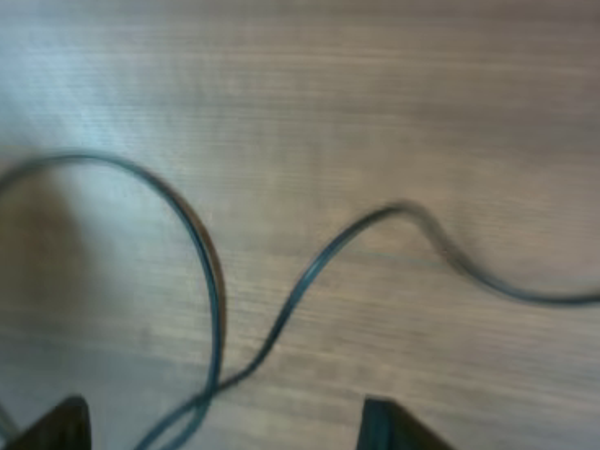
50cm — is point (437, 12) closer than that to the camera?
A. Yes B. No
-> A
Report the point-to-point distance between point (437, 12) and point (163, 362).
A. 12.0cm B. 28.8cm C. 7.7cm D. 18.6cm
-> D
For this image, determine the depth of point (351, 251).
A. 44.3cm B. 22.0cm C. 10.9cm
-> B
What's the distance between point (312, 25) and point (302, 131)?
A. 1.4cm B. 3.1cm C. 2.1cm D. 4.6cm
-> D
